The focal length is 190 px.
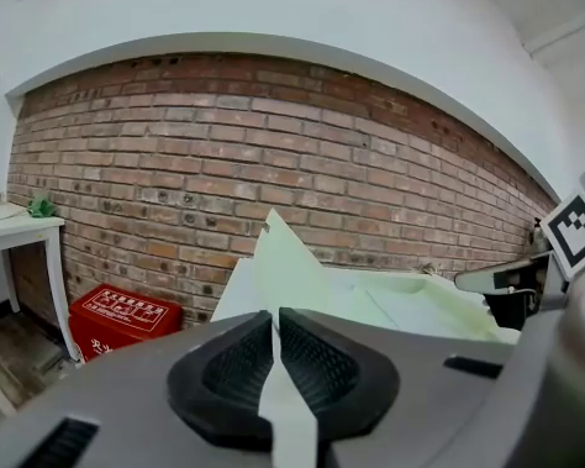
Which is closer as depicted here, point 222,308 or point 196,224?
point 222,308

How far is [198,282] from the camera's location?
58.2 centimetres

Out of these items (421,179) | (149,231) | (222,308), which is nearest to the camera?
(222,308)

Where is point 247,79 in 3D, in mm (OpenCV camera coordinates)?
(-143, -522, 493)

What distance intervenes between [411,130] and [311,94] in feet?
1.370

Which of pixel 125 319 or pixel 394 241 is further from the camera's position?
pixel 394 241

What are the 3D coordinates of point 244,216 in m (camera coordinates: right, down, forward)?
(-0.150, -0.054, 0.571)

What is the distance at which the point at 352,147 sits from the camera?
0.586 meters

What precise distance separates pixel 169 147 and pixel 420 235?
3.211 ft

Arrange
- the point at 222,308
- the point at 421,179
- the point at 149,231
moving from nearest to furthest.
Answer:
1. the point at 222,308
2. the point at 149,231
3. the point at 421,179

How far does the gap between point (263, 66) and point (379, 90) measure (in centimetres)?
44.4

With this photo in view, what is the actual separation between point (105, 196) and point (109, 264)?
0.863ft

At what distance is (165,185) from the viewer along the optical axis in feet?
1.688

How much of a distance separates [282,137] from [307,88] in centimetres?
21.1

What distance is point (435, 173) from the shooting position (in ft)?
2.139

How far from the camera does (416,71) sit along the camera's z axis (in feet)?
1.401

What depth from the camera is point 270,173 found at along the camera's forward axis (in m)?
0.561

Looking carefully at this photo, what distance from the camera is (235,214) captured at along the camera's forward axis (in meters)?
0.565

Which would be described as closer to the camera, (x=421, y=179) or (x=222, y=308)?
(x=222, y=308)

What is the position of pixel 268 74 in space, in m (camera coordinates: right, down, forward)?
(-0.071, -0.543, 0.500)

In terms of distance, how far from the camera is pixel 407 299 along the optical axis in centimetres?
42.3

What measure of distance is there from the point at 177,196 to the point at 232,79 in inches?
17.61

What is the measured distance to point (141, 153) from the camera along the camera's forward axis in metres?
0.482
